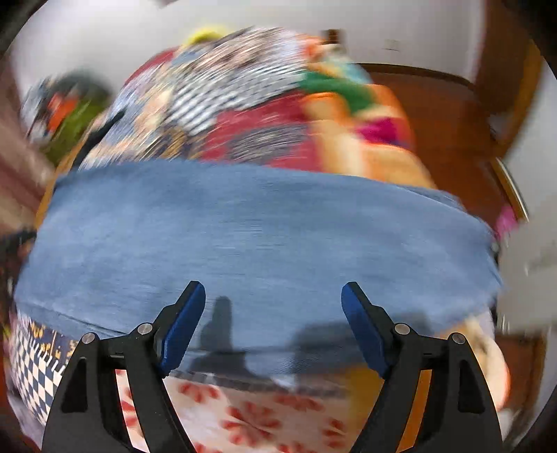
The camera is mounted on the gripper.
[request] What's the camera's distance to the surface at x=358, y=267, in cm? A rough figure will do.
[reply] 14
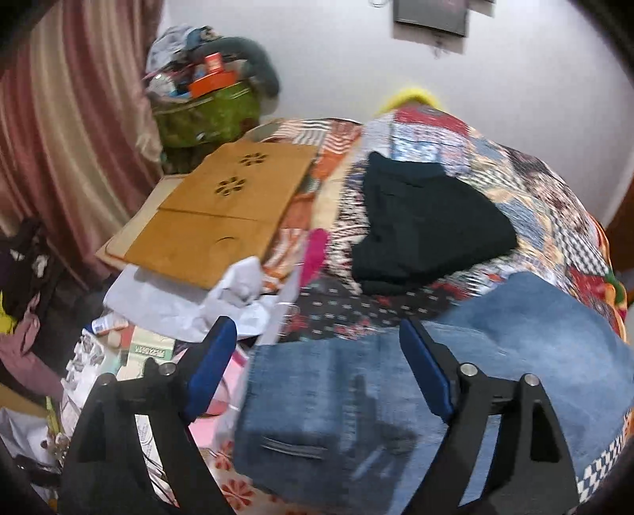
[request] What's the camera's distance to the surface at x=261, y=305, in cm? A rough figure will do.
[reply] 38
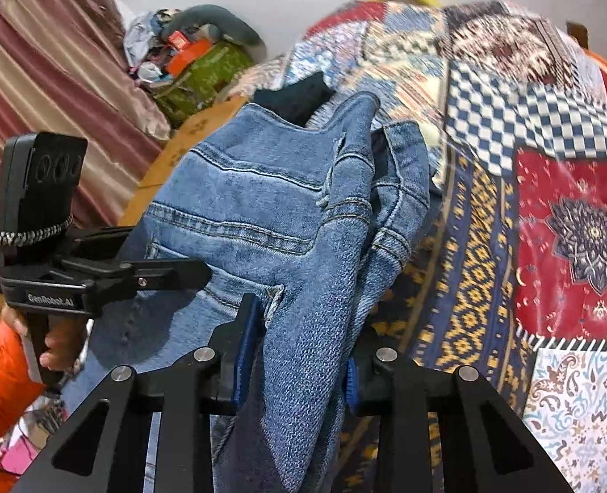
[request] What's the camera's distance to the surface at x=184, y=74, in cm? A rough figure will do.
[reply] 120
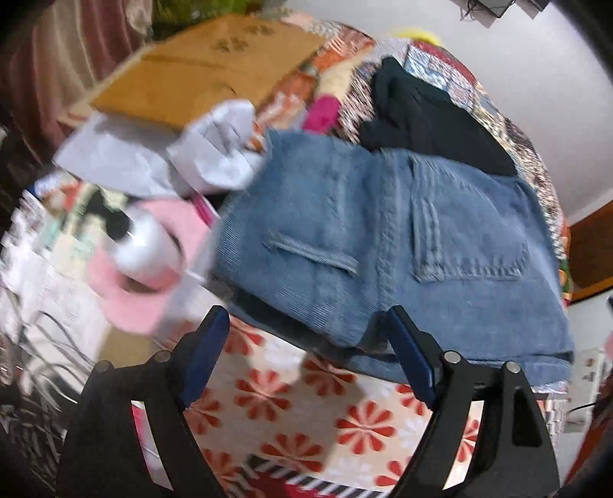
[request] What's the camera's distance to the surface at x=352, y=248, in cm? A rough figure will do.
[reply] 14
